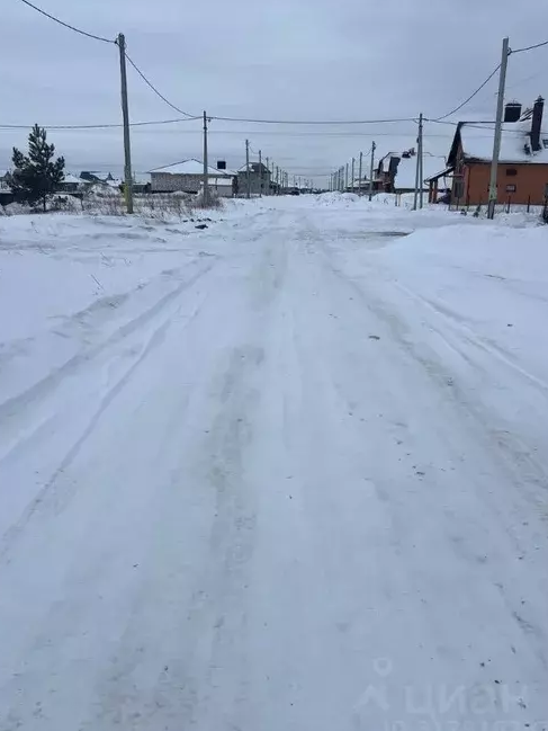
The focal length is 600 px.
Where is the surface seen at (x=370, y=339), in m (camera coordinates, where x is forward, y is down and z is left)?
(7.24, -0.31, -1.18)

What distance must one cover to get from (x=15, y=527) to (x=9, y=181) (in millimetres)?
38846

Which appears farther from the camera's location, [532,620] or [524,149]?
[524,149]

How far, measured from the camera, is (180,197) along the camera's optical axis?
5485cm

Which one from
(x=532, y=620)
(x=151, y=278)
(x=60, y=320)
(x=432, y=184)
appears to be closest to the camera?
(x=532, y=620)

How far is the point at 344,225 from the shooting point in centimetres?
2900

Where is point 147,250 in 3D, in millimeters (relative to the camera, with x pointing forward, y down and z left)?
(15742, -2987, 3283)

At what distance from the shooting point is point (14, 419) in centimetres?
486

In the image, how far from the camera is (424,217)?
3453 centimetres

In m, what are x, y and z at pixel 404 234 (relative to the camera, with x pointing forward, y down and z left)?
(24.11, -5.27, -5.28)

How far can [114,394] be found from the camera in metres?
5.41

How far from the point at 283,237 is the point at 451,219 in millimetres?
14990

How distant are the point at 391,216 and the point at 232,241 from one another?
1907cm

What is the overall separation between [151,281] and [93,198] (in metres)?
40.6

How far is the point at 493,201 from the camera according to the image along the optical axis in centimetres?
2534

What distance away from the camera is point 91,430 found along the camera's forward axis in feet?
15.3

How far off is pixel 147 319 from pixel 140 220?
1681 cm

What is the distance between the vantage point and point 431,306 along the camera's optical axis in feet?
30.3

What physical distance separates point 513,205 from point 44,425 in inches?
2101

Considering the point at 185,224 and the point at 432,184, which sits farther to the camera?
the point at 432,184

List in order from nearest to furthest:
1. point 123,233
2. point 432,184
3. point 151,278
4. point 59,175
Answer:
point 151,278, point 123,233, point 59,175, point 432,184

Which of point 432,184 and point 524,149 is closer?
point 524,149

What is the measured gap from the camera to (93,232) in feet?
61.7
